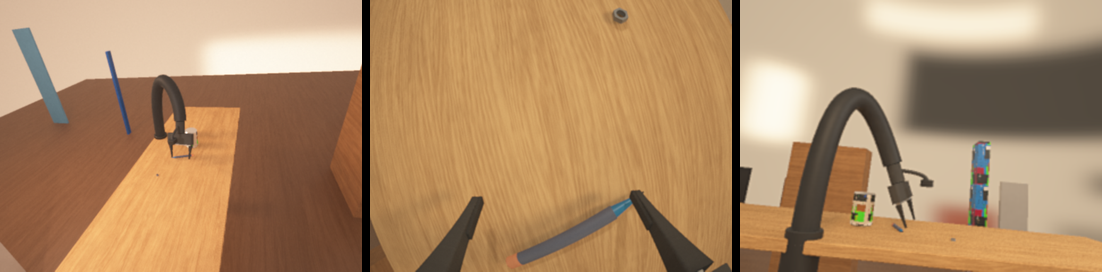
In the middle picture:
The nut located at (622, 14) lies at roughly 0.139 m from the camera.
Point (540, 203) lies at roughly 0.149 m from the camera.
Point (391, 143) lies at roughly 0.160 m from the camera.
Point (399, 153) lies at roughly 0.159 m from the camera.
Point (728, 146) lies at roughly 0.135 m from the camera.
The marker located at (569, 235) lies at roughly 0.135 m from the camera.
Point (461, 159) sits 0.153 m from the camera.
